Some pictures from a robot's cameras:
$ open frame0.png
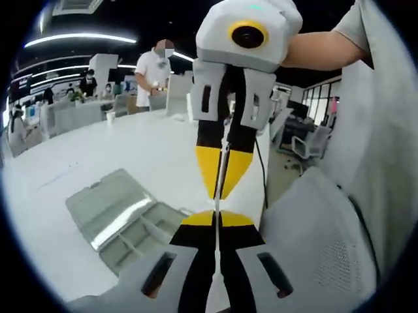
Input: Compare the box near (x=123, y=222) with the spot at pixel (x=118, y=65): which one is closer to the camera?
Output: box near (x=123, y=222)
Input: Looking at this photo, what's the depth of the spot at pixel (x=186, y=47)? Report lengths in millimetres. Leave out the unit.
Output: 3326
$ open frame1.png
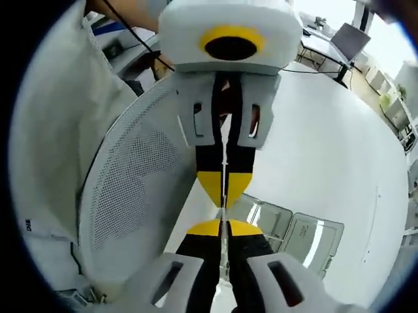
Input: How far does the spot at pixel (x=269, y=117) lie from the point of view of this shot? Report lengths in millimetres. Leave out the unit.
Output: 96
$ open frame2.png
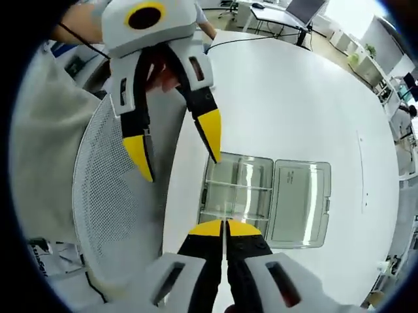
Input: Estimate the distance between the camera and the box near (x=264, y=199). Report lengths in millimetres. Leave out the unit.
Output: 237
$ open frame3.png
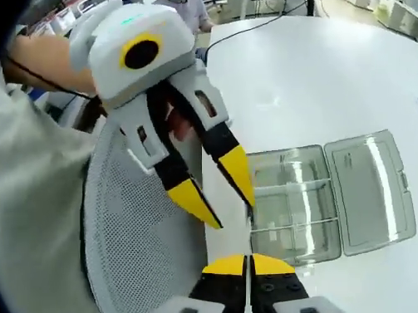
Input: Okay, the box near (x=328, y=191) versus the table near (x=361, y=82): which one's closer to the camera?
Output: box
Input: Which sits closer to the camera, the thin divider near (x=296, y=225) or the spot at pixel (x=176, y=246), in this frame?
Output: thin divider near (x=296, y=225)
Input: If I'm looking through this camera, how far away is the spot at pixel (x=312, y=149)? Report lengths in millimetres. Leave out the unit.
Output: 216
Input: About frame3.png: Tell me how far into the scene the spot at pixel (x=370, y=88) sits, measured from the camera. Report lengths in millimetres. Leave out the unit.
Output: 257
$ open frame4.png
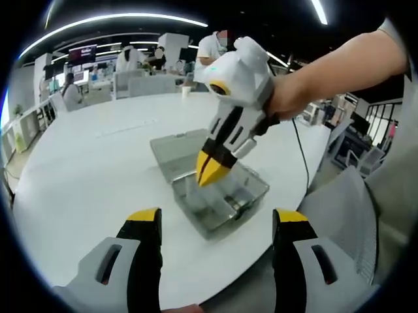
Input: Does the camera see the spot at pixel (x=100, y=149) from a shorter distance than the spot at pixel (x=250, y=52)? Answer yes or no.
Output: No.
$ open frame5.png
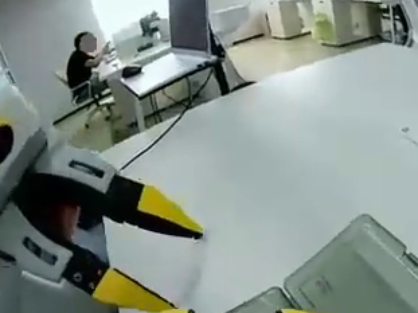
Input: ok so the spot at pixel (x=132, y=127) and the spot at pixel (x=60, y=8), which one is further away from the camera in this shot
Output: spot at pixel (x=60, y=8)
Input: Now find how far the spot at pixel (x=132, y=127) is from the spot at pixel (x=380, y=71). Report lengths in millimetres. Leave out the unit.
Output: 2328
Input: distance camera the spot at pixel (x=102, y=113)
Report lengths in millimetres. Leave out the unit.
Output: 3464
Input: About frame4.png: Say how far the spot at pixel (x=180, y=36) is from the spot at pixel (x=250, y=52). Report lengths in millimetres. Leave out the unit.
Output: 5235
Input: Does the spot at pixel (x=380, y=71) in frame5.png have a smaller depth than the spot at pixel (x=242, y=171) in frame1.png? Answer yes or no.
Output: No.
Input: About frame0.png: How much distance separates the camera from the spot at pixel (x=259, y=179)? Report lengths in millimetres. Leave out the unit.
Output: 438
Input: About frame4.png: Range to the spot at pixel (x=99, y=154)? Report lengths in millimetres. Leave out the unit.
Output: 318
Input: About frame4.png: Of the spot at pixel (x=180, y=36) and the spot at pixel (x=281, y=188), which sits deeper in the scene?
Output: spot at pixel (x=180, y=36)
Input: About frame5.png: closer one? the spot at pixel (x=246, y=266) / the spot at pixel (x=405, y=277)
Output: spot at pixel (x=405, y=277)
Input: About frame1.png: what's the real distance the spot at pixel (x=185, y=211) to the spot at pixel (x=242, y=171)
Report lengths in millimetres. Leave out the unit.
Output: 196
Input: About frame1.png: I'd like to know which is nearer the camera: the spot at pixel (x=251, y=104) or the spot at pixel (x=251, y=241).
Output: spot at pixel (x=251, y=241)
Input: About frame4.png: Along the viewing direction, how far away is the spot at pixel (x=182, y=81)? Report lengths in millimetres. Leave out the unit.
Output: 2571
